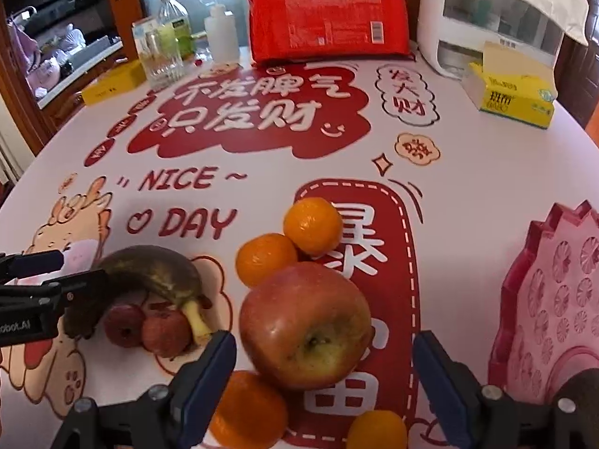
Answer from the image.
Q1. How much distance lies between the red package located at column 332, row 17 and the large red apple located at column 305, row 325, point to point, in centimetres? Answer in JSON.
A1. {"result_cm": 48.5}

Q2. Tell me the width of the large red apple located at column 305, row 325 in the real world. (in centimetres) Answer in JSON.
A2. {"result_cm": 6.1}

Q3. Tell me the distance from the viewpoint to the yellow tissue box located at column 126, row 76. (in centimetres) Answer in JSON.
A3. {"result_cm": 41.0}

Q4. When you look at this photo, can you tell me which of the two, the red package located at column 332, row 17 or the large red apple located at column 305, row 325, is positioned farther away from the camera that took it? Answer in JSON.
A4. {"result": "red package"}

